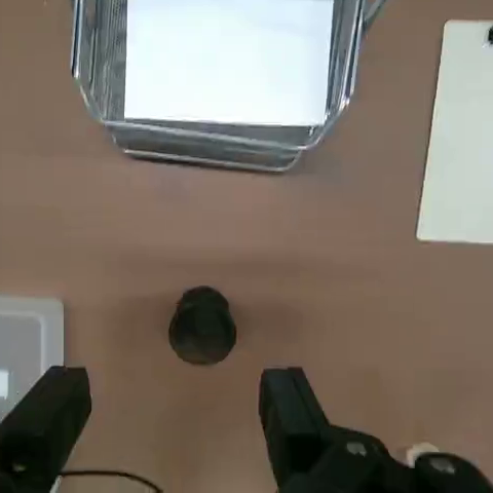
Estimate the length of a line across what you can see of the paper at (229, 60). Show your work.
Actual span ≈ 20.9 cm
Opposite edges: (126, 58), (328, 63)
Span in the image = √((328 − 126)² + (63 − 58)²) = 202 px
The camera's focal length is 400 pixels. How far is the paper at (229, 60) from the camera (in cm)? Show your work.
Depth = focal length × actual span ÷ span in the image = 400 × 20.9 ÷ 202 = 41.4 cm
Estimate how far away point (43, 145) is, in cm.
58.2
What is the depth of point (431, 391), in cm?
64.0
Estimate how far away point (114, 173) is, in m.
0.588
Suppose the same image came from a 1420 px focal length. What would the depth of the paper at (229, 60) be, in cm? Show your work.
Depth = focal length × actual span ÷ span in the image = 1420 × 20.9 ÷ 202 = 146.9 cm
